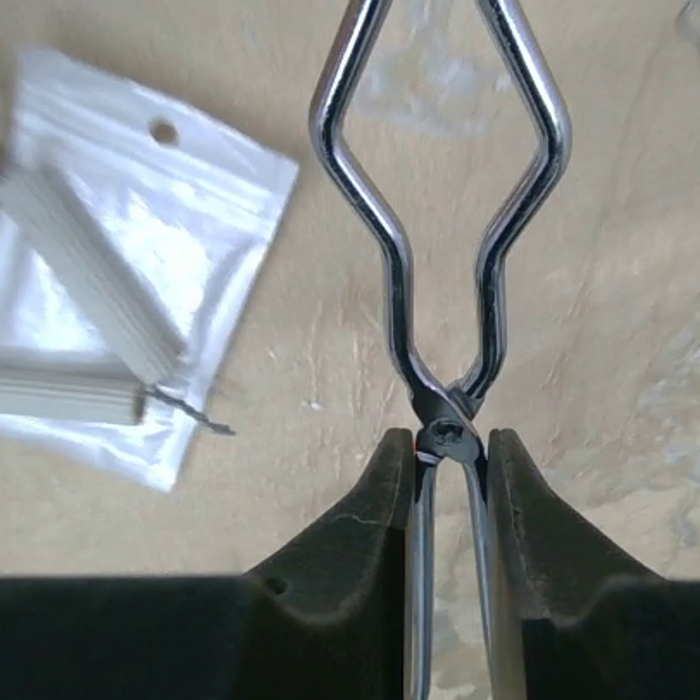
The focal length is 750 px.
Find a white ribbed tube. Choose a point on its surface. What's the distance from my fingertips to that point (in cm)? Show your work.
Where the fingertips would meet: at (454, 445), depth ~ 15.0 cm
White ribbed tube: at (100, 280), depth ~ 17.4 cm
Ahead = object depth - fingertip depth = 17.4 - 15.0 = 2.4 cm
Right of the fingertips ~ -8.3 cm
Down from the fingertips ~ -3.6 cm
Straight-line distance = sqrt(ahead**2 + right**2 + down**2) = sqrt(2.4**2 + (-8.3)**2 + (-3.6)**2) = 9.4 cm
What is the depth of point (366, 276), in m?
0.189
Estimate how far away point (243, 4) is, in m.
0.161
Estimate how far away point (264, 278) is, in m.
0.186
